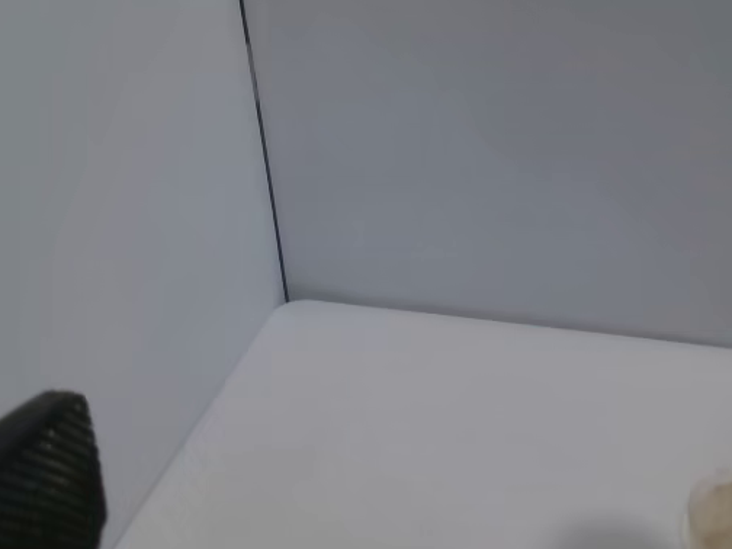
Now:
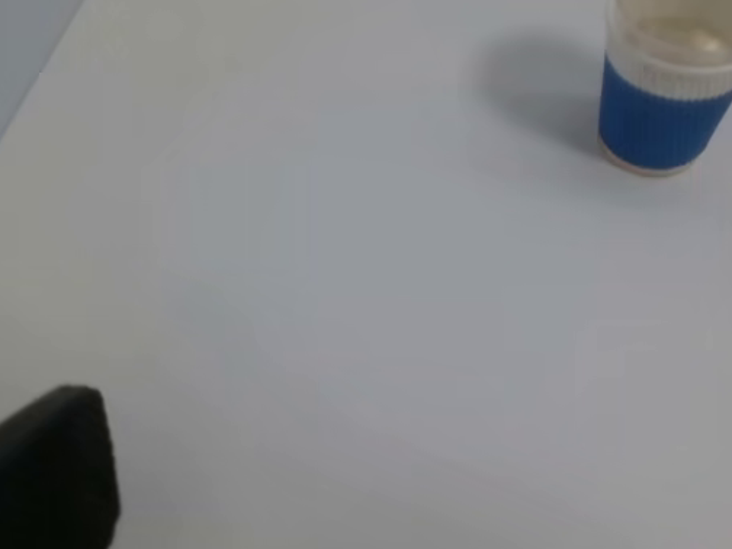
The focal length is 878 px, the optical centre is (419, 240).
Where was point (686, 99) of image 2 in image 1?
out of view
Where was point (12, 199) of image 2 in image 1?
out of view
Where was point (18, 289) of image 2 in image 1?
out of view
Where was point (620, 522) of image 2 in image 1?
out of view
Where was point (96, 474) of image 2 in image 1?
on the gripper
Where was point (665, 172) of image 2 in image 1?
out of view
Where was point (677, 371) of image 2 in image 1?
out of view
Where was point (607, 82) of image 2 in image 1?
out of view
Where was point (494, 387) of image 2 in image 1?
out of view
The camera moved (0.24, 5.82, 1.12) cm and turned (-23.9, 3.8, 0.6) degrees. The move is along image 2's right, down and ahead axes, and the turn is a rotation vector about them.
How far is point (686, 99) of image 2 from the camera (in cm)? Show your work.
Match in image 1: out of view, so can't triangulate
Depth: about 39.1 cm
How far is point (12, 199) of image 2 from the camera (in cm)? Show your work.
Match in image 1: out of view, so can't triangulate
Depth: about 45.1 cm
